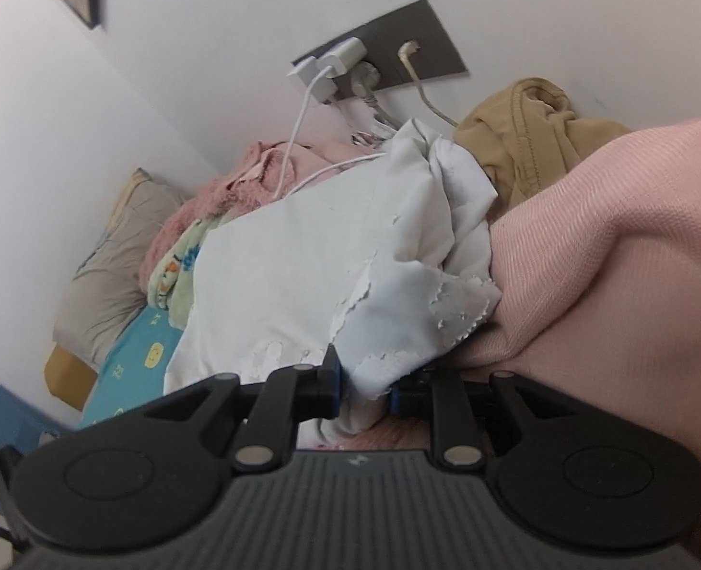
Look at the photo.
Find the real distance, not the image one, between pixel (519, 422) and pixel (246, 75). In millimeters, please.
654 mm
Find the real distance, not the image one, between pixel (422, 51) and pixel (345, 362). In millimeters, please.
323 mm
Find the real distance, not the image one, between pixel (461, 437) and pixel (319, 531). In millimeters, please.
34 mm
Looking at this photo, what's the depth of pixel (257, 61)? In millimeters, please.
480 mm
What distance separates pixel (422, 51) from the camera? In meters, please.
0.29 m
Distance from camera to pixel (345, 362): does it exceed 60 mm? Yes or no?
yes
